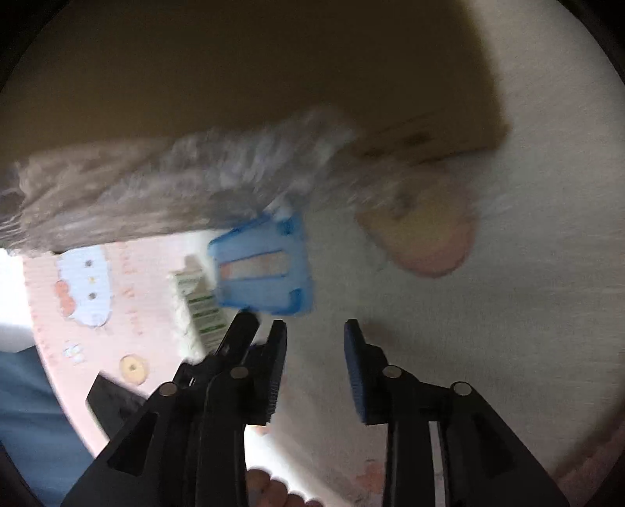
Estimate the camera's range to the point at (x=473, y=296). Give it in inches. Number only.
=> 3.2
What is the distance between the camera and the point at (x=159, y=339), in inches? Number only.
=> 14.4
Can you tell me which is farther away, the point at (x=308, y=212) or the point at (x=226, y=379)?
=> point at (x=308, y=212)
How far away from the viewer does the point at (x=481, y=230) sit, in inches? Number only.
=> 3.0
